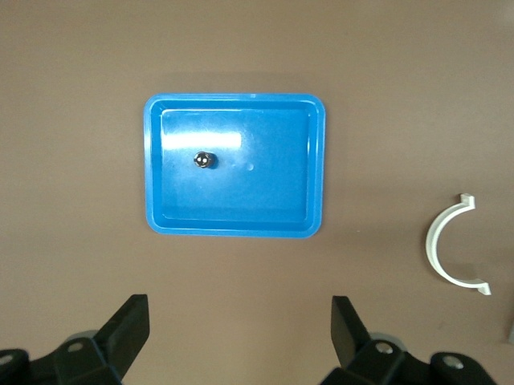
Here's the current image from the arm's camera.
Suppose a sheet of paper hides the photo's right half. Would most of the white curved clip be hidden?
yes
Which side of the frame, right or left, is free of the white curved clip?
left
